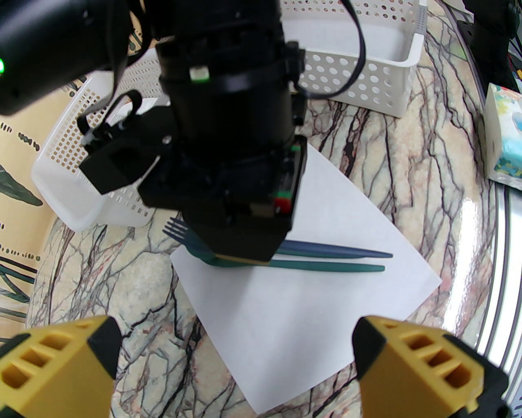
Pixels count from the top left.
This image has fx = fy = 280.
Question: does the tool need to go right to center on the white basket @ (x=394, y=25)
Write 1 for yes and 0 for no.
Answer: 1

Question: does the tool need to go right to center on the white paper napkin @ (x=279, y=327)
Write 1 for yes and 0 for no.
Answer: 1

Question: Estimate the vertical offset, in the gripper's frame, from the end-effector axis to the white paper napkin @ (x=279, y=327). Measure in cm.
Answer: down 11.4 centimeters

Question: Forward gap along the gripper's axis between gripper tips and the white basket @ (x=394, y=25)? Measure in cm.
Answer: 30.2 centimeters

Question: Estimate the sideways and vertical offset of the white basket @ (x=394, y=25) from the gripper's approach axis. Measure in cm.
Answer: right 25.6 centimeters, up 18.7 centimeters

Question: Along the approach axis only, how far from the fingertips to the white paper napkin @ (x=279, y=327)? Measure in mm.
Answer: 80 millimeters

